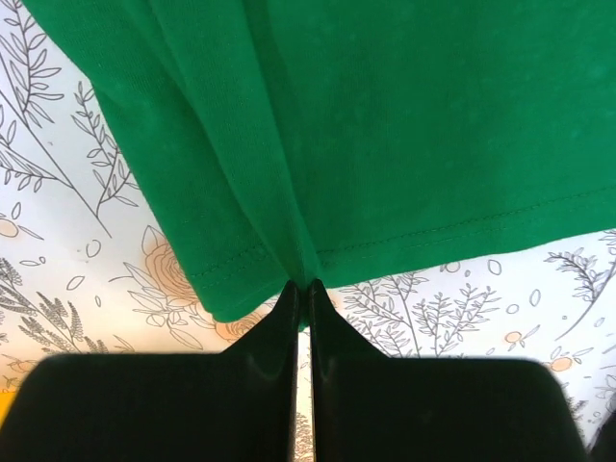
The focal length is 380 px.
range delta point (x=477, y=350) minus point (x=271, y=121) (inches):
3
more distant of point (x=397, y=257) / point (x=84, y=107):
point (x=397, y=257)
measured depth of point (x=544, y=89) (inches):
5
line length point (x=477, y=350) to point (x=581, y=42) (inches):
6
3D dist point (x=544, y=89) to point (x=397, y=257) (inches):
3
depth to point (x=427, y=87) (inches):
5
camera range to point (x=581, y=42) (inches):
4
